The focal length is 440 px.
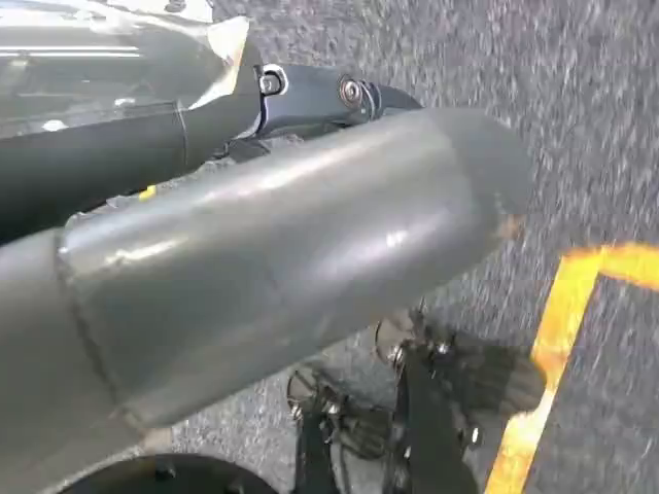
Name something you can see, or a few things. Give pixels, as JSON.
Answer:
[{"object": "clear plastic bag", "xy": [45, 73]}]

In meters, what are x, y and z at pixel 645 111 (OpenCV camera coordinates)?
(0.228, -0.098, 0.313)

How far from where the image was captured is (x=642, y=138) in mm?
317

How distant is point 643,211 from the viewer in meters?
0.326

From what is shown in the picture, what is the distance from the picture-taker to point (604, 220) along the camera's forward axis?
336 mm

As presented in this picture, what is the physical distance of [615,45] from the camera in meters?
0.312

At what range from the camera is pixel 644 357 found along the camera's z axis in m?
0.341

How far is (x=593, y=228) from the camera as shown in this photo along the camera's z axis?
1.115 feet

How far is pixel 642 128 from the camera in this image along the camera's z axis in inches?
12.43

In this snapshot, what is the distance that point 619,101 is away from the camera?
0.318 meters
